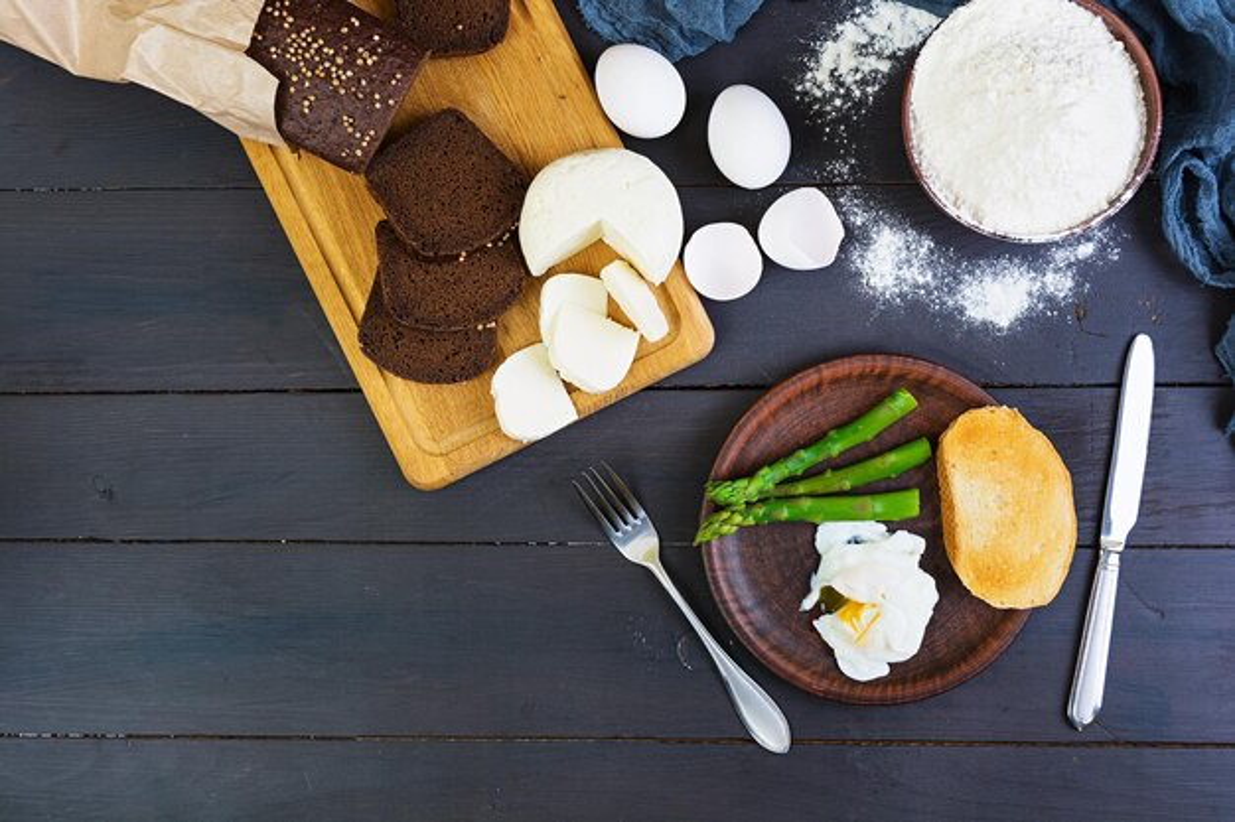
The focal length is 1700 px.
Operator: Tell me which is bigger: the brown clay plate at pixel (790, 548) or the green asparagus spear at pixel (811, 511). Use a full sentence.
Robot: Out of the brown clay plate at pixel (790, 548) and the green asparagus spear at pixel (811, 511), the one that is bigger in person is the brown clay plate.
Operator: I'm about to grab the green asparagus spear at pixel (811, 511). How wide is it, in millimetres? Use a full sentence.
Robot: The width across the green asparagus spear at pixel (811, 511) works out to 13 mm.
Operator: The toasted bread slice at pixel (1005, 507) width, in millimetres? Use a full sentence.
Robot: The toasted bread slice at pixel (1005, 507) is approximately 72 mm in width.
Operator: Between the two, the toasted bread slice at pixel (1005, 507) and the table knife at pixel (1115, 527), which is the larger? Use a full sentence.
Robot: Regardless of how they appear in the image, the bigger of the toasted bread slice at pixel (1005, 507) and the table knife at pixel (1115, 527) is the table knife.
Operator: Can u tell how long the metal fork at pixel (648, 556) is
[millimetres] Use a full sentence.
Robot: The real-world length of the metal fork at pixel (648, 556) comes to approximately 195 mm.
